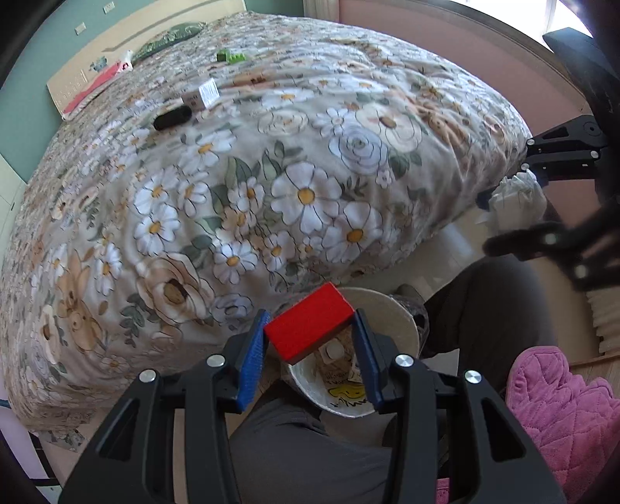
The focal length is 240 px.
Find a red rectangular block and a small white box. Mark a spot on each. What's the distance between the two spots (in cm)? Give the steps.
Red rectangular block: at (307, 326), depth ≈ 10.5 cm
Small white box: at (203, 95), depth ≈ 30.7 cm
Offset in the image plane ≈ 36.3 cm
Depth offset = 30.7 - 10.5 = 20.2 cm
Total distance = √(offset in the image plane² + depth offset²) = √(36.3² + 20.2²) = 41.5 cm
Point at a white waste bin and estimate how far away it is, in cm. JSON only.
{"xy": [402, 330], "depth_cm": 44.4}
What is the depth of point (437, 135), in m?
0.277
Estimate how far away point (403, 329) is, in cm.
44.0
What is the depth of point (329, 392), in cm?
47.2
